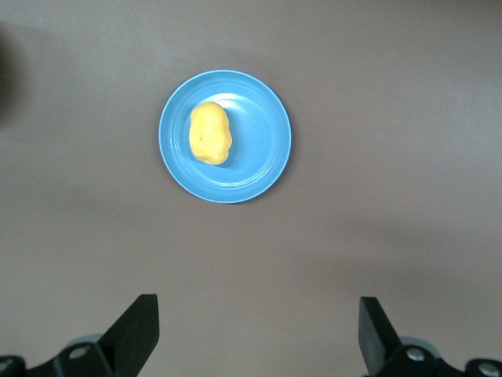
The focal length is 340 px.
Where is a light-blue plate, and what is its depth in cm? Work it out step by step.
Location: (259, 124)
Opposite edges: (224, 70), (224, 202)
Size in the image = 202 − 70 = 132 px
Actual size ≈ 19.9 cm
Depth = focal length × actual size / size in the image = 340 × 19.9 / 132 = 51.3 cm
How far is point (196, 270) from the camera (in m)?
0.566
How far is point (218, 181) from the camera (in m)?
0.535
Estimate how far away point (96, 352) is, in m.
0.105
